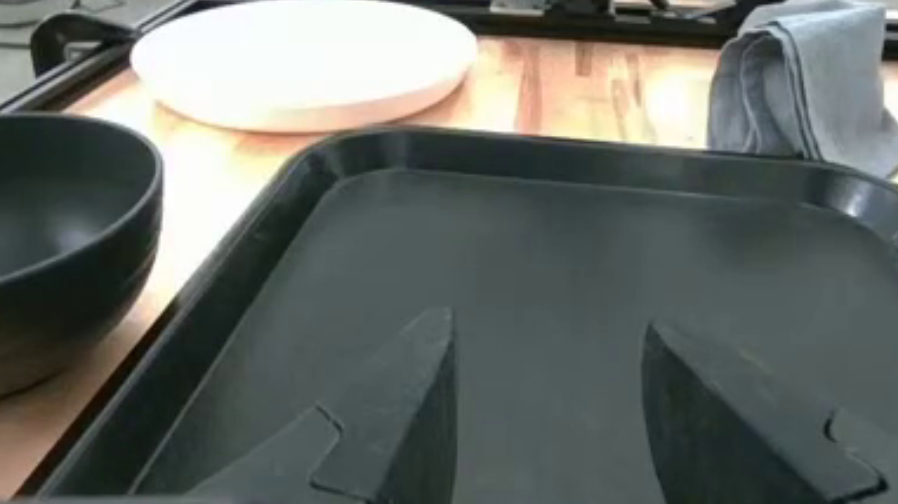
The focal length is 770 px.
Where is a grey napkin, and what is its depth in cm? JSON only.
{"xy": [797, 85], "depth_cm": 47.6}
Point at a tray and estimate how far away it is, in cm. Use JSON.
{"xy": [578, 241], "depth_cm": 40.5}
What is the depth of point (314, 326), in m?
0.335
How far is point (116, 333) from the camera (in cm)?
32.7
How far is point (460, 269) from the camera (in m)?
0.379
